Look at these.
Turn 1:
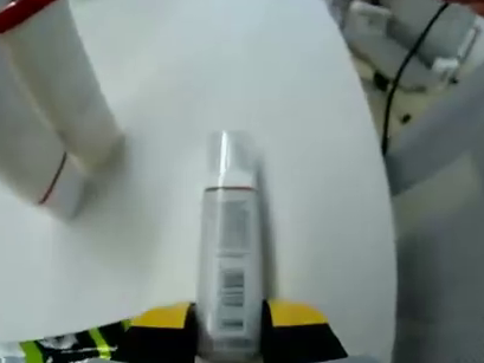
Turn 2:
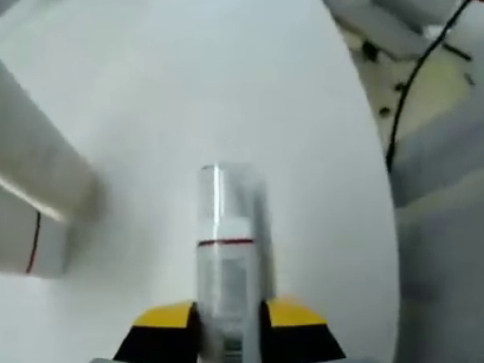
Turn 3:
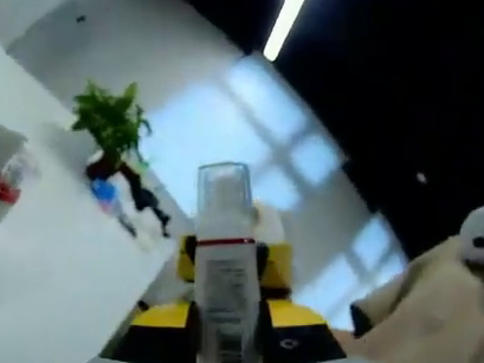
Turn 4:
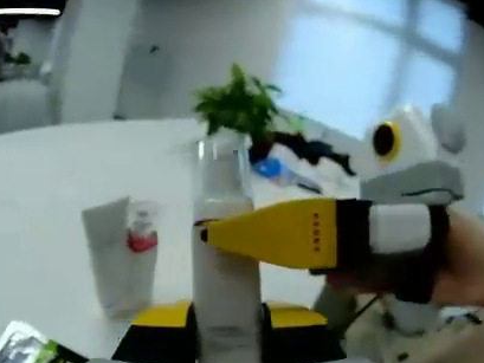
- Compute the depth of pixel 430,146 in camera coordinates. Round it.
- Approximately 12cm
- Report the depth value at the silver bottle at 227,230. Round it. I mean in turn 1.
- Approximately 11cm
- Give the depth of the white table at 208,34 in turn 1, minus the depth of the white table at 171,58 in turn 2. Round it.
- 6cm
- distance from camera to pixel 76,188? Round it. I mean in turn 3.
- Approximately 69cm
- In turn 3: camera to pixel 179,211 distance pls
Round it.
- Approximately 222cm
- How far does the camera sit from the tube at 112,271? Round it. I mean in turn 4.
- Approximately 25cm
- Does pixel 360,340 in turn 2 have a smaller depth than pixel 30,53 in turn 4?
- Yes
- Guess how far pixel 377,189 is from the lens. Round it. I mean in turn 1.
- Approximately 16cm
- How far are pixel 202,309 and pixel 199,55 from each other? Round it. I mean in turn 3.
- Approximately 276cm
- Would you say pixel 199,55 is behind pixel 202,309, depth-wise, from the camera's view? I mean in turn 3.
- Yes
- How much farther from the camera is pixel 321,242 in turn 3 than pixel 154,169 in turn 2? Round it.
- 232cm
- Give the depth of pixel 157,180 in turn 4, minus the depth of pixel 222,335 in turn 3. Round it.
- 62cm
